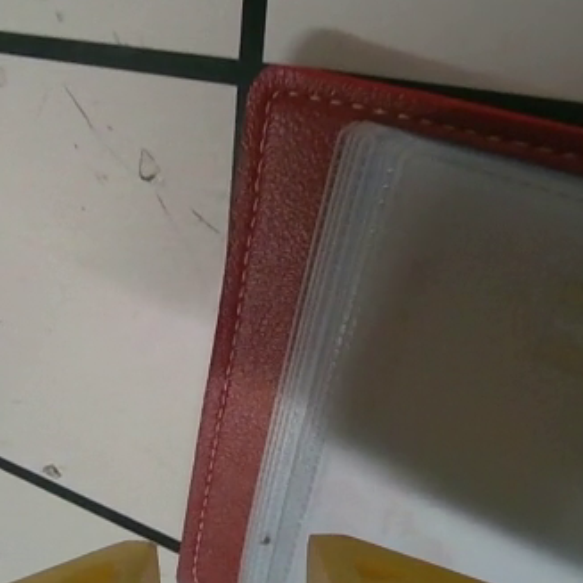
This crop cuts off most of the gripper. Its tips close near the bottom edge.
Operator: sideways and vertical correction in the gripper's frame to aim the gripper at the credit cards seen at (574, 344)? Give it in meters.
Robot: 0.042 m right, 0.031 m up
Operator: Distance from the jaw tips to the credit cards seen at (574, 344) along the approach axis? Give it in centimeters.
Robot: approximately 0.7 cm
